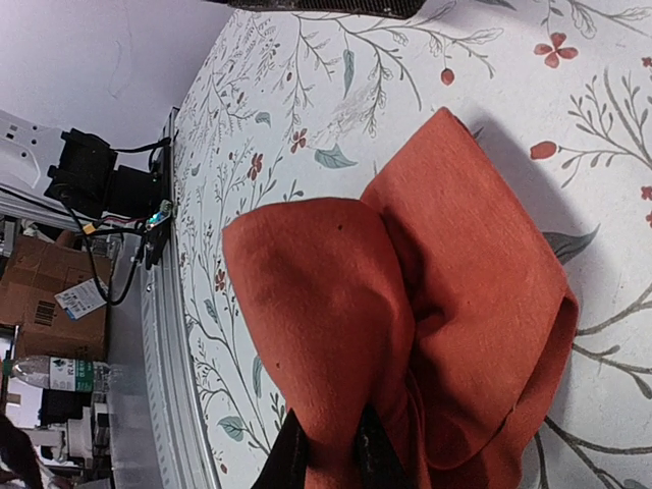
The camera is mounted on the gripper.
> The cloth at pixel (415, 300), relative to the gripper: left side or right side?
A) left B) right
B
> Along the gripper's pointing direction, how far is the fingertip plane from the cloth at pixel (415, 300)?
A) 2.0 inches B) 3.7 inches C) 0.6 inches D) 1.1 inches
C
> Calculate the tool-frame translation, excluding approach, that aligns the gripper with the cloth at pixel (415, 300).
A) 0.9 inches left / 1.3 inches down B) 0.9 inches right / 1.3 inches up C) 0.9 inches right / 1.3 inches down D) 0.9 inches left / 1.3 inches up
B
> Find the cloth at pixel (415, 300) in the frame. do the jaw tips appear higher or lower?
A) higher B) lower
B
